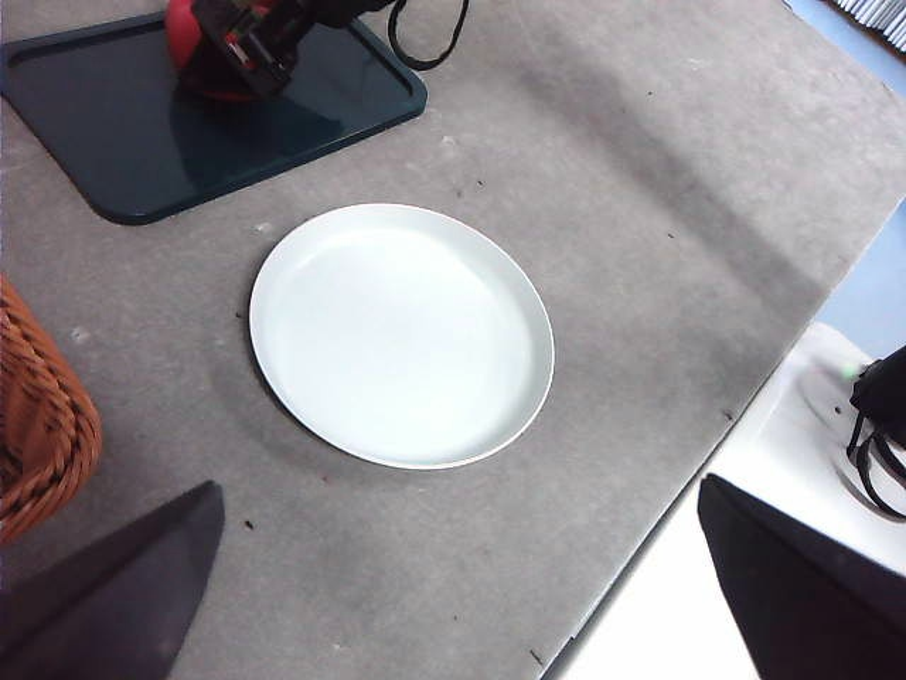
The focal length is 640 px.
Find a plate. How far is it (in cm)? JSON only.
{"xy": [399, 333], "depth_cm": 40.3}
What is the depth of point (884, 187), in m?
0.694
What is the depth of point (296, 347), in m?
0.374
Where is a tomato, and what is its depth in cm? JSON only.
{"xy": [181, 34], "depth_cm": 41.3}
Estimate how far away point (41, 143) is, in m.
0.394
